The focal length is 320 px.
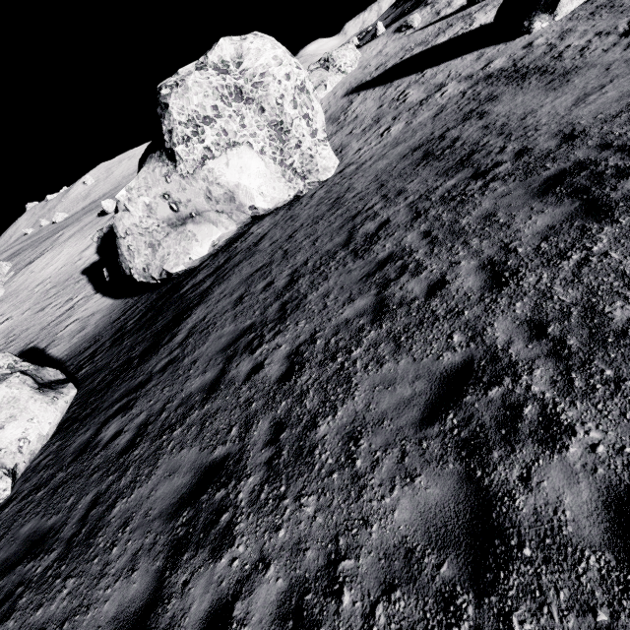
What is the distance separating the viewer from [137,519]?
514 cm

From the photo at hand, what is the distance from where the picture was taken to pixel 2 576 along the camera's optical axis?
5.71 m

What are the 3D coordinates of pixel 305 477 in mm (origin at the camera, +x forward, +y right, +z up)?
(4230, -126, -2188)

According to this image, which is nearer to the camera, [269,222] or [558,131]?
[558,131]

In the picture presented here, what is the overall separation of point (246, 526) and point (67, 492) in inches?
212

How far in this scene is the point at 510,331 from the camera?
176 inches

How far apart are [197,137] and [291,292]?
9887 millimetres

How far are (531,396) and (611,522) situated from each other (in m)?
1.31

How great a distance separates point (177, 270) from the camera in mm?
16328

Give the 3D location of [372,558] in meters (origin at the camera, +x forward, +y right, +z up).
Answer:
(3.16, 0.58, -2.45)

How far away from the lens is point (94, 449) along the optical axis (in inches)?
306

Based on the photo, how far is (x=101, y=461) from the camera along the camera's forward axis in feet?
23.5

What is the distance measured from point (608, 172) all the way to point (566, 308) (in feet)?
13.2

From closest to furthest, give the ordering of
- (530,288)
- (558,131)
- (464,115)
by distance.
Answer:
(530,288)
(558,131)
(464,115)

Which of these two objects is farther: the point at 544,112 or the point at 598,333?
the point at 544,112

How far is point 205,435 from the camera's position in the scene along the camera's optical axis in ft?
19.6

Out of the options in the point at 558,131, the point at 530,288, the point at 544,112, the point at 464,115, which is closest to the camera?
the point at 530,288

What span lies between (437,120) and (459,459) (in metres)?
16.6

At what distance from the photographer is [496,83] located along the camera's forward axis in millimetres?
15117

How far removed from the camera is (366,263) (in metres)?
8.16

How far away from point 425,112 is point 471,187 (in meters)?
11.5

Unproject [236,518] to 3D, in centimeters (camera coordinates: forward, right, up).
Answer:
(427, -106, -275)

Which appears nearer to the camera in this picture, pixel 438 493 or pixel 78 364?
pixel 438 493
